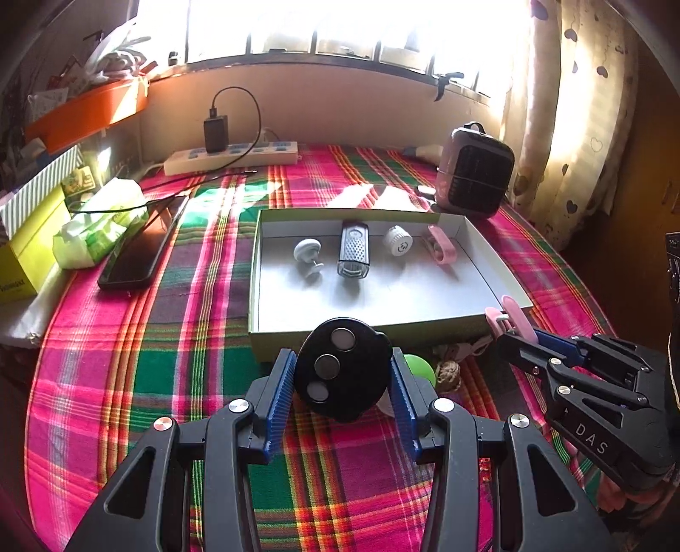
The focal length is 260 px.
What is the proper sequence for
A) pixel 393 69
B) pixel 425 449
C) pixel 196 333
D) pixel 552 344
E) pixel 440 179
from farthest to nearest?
pixel 393 69, pixel 440 179, pixel 196 333, pixel 552 344, pixel 425 449

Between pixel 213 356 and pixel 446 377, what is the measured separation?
161mm

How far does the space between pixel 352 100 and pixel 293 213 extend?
1.351ft

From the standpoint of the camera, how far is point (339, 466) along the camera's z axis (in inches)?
5.13

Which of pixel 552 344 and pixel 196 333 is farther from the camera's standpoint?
pixel 196 333

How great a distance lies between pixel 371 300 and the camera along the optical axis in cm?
22.2

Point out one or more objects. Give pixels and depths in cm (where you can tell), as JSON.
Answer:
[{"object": "white cable", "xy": [463, 350]}, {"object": "phone", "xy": [140, 246], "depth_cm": 22.7}, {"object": "open box", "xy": [272, 340], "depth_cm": 15.2}, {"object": "black round remote", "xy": [340, 370], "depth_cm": 10.9}, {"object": "tissue pack", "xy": [98, 225]}]

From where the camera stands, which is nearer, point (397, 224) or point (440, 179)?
point (397, 224)

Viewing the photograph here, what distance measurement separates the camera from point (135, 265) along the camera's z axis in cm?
20.7

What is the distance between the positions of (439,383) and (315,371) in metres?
0.088

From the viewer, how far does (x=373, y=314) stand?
213 mm

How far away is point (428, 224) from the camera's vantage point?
286mm

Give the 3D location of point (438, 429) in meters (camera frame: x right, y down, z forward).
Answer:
(0.031, 0.044, 0.070)

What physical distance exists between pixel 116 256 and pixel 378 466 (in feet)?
1.045

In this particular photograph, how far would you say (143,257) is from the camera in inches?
8.48

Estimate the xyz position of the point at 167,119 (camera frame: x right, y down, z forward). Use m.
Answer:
(-0.375, -0.368, 0.386)

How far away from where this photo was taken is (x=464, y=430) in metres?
0.063

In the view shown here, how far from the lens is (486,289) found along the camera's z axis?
0.827ft
